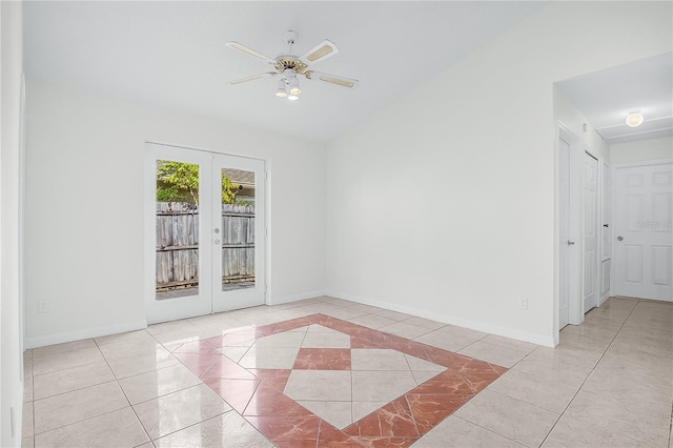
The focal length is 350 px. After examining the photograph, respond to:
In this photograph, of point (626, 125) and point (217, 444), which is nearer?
point (217, 444)

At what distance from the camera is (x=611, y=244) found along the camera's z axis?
5.85 metres

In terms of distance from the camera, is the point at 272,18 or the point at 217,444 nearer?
the point at 217,444

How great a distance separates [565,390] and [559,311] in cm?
179

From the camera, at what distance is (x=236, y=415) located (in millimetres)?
2236

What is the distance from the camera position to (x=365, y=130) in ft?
17.6

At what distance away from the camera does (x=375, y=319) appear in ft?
14.8

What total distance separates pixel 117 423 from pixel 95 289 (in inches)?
81.7

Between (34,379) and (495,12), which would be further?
(495,12)

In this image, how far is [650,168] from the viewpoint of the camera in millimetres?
5500

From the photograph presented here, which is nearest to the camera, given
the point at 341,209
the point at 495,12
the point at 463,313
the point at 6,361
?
the point at 6,361

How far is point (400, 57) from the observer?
3945 millimetres

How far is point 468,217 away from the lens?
414 cm

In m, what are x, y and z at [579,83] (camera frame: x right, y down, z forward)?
(2.45, -1.41, 3.50)

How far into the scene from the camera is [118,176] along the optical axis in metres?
3.87

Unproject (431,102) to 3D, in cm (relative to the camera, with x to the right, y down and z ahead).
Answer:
(123, -157, 450)

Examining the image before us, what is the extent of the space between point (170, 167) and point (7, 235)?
3110mm

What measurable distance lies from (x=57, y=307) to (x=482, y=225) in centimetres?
460

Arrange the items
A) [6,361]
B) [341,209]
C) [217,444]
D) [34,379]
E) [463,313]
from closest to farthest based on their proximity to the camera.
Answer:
[6,361], [217,444], [34,379], [463,313], [341,209]

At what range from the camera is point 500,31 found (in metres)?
3.78

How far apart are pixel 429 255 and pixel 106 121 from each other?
4.08 meters

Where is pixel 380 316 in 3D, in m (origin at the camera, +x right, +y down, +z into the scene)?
(0.58, 1.23, 4.66)

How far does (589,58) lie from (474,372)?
3048 mm
